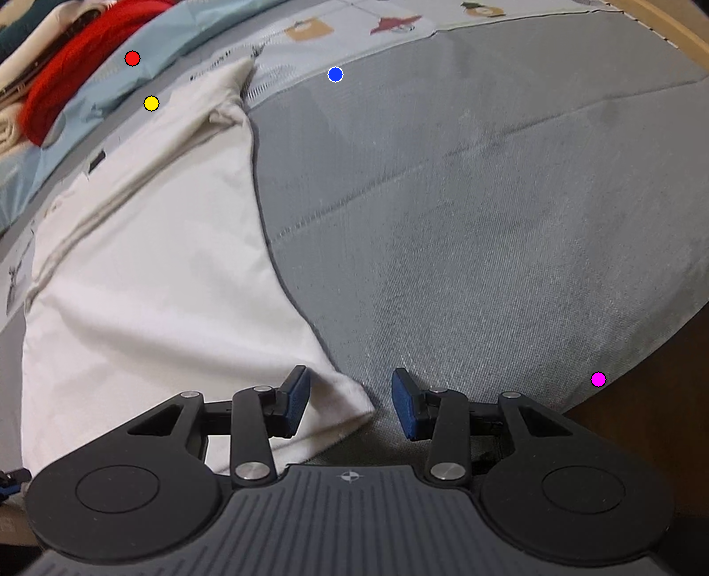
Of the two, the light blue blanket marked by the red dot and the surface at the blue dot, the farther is the light blue blanket marked by the red dot.
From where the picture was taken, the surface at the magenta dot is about 13.8 cm away.
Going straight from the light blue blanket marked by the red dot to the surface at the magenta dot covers 99.5 cm.
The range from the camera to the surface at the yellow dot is 46.3 cm.
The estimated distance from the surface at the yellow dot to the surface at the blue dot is 41.2 cm.
